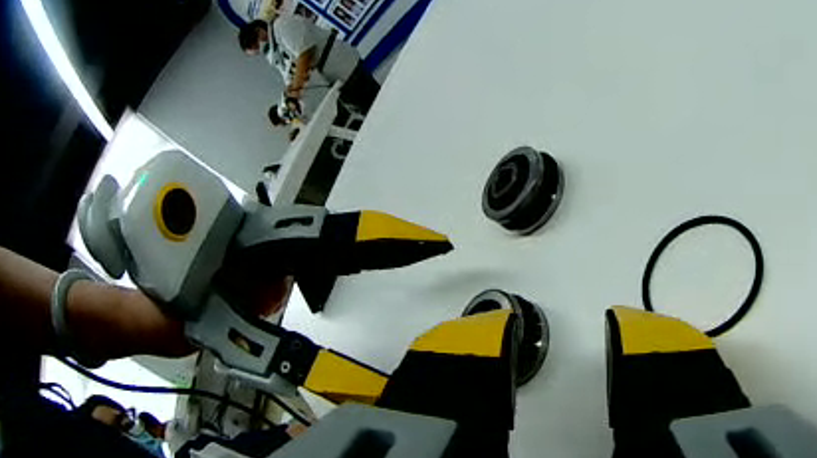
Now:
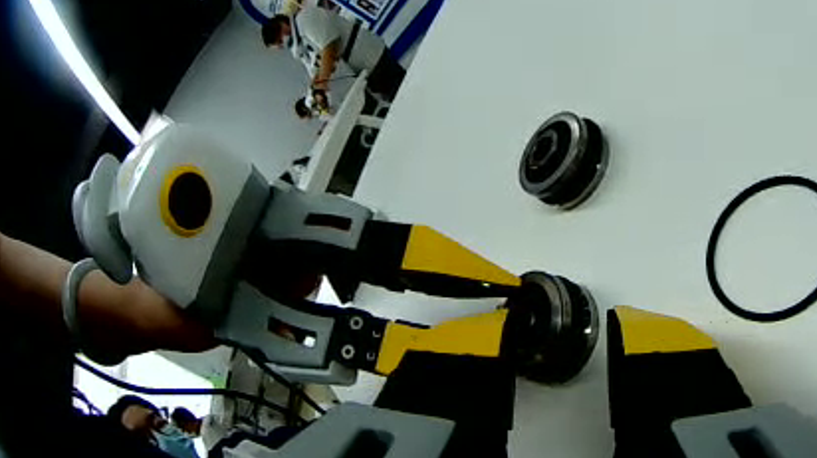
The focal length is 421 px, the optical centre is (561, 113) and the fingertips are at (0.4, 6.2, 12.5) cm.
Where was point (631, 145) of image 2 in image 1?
[584, 176]
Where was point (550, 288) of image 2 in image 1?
[506, 305]
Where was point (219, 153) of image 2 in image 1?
[202, 174]
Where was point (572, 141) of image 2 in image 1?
[530, 173]
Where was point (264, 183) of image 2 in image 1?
[239, 208]
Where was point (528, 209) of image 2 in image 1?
[489, 233]
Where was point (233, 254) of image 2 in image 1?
[214, 258]
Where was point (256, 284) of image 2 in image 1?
[224, 297]
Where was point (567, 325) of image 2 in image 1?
[521, 339]
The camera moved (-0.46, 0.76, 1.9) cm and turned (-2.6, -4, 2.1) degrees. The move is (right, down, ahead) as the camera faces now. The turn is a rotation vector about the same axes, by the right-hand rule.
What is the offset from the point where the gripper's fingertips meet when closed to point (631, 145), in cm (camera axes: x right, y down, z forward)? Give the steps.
Same point in image 1: (584, 176)
Lens distortion: small
Without the rotation = (584, 176) rotated by (2.6, 4, -2.1) degrees = (615, 156)
Parallax in x = 615 - 631 = -16 px
Pixels from centre = 615 - 561 = 54 px
Depth = (focal length * move right - pixels from centre * move ahead) / parallax = (421 * (-0.46) - 54 * 1.9) / (-16) = (-193.66 - 102.6) / (-16) = -296.26 / (-16) = 18.5 cm
Right of the camera = (x - centre x) * depth / focal length = (631 - 561) * 18.5 / 421 = 3.1 cm
Down from the camera = (y - centre y) * depth / focal length = (145 - 113) * 18.5 / 421 = 1.4 cm
From the fingertips = (right, down, depth) - fingertips = (3.1, 1.4, 18.5) - (0.4, 6.2, 12.5) = (2.7, -4.8, 6.0) cm
Between the fingers? no
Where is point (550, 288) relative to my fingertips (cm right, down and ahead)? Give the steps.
Same point in image 1: (506, 305)
Lens distortion: too large to triangulate
Depth by eye ~ 13.9 cm
Right of the camera ~ -0.4 cm
Down from the camera ~ 6.2 cm
From the fingertips = (right, down, depth) - fingertips = (-0.4, 6.2, 13.9) - (0.4, 6.2, 12.5) = (-0.8, 0.0, 1.4) cm
Between the fingers? maybe
